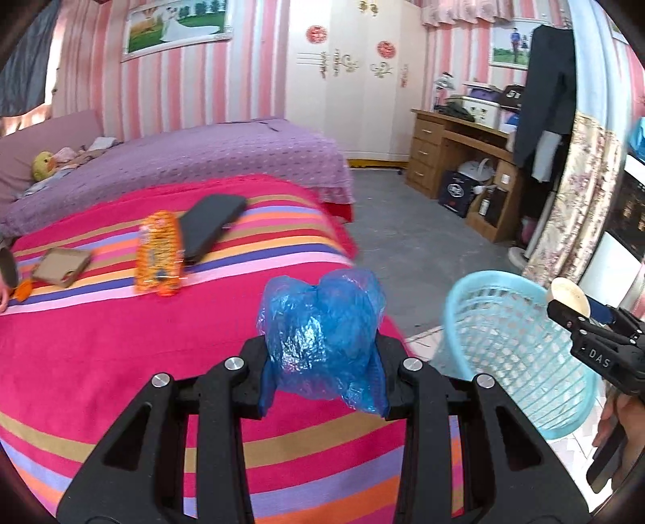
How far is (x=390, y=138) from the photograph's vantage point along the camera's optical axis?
247.6 cm

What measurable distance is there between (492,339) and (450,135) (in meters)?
1.788

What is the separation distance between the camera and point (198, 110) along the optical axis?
2183 mm

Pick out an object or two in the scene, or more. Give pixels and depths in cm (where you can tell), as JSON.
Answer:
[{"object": "crumpled blue plastic bag", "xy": [322, 334], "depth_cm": 8.1}, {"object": "wooden desk", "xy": [455, 141]}, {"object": "black phone", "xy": [211, 225], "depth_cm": 29.6}, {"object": "brown card box", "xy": [60, 262]}, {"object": "orange snack bag", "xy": [159, 254], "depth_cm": 24.3}, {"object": "light blue trash basket", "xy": [520, 354], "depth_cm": 29.0}]

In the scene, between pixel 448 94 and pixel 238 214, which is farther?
pixel 448 94

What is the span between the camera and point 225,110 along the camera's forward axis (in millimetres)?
2299

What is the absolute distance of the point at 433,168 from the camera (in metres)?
1.833

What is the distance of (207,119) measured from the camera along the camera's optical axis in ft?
7.493

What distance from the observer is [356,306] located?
0.089m

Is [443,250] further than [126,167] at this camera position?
Yes

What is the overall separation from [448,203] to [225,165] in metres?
1.673

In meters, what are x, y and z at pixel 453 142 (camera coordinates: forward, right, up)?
(1.678, 1.068, 0.927)

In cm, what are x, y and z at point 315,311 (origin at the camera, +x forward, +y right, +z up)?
(8.7, -0.3, -1.9)

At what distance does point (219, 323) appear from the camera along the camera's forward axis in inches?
7.61

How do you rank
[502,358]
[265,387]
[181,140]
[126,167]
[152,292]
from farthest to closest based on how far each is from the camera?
1. [181,140]
2. [126,167]
3. [502,358]
4. [152,292]
5. [265,387]

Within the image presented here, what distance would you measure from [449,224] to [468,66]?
1.738m

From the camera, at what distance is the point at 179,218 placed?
1.001 ft

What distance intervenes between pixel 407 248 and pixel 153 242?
4.018ft
